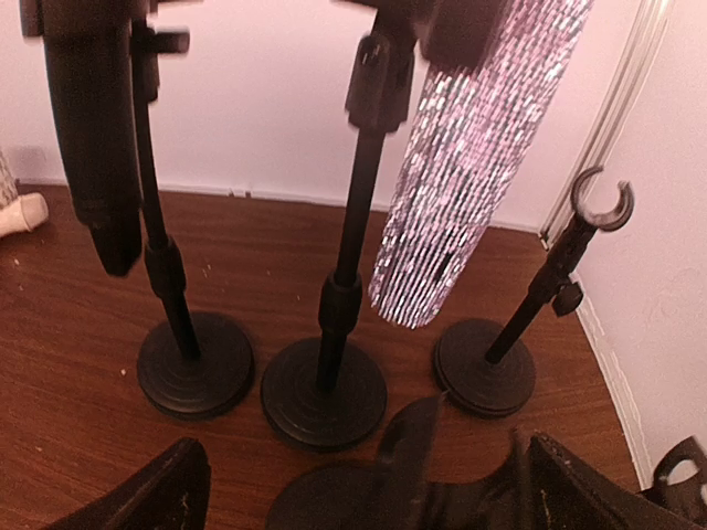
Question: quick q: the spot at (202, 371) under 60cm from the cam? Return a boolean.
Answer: True

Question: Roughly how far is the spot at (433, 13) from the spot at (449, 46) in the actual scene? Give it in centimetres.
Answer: 1.1

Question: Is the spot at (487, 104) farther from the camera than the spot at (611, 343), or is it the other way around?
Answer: spot at (611, 343)

